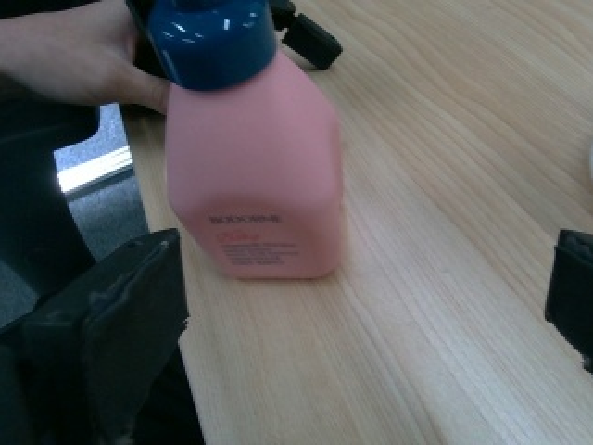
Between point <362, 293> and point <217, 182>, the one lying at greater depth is point <362, 293>.
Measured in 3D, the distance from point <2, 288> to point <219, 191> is 128 centimetres.
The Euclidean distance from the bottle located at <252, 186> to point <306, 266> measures 6 centimetres.
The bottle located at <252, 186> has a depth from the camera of 15 centimetres.
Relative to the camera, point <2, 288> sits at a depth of 115 centimetres.
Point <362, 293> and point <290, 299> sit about 4 centimetres from each other.
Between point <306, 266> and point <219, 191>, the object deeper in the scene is point <306, 266>.
